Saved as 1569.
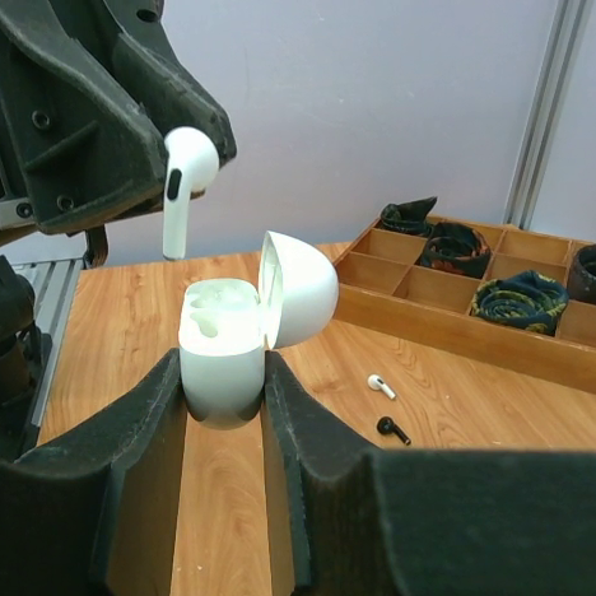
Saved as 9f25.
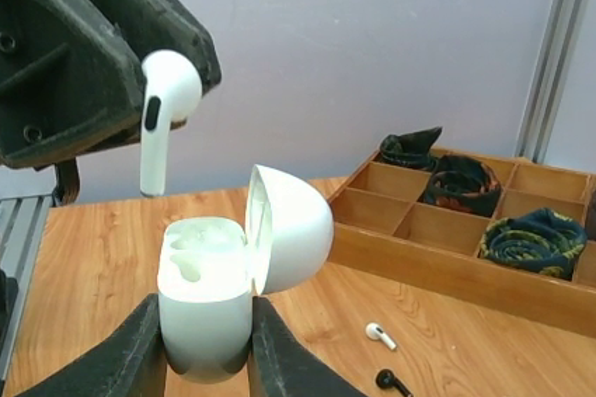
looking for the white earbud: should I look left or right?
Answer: left
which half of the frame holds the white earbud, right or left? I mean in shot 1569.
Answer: left
